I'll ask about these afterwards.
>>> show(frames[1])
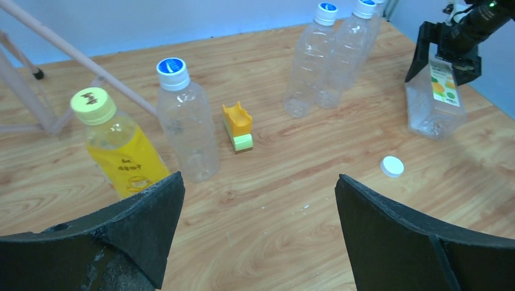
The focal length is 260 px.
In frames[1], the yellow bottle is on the left.
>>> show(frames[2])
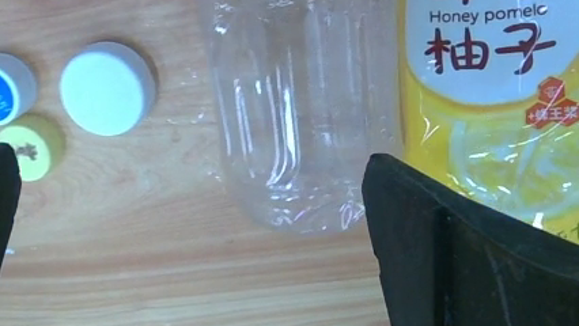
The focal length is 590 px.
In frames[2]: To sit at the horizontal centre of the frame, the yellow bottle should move left.
